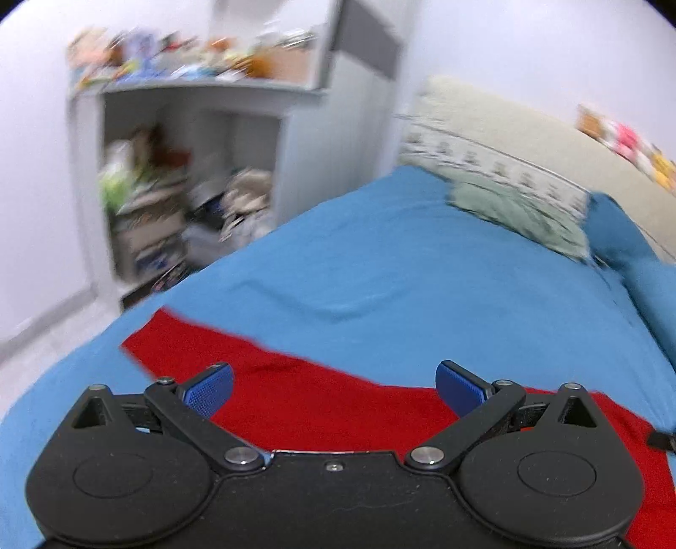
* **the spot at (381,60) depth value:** 45.6 inches
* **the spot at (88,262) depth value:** 30.9 inches
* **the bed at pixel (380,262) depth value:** 22.5 inches
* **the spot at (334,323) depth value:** 16.0 inches
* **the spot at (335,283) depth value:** 19.0 inches
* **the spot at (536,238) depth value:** 38.9 inches
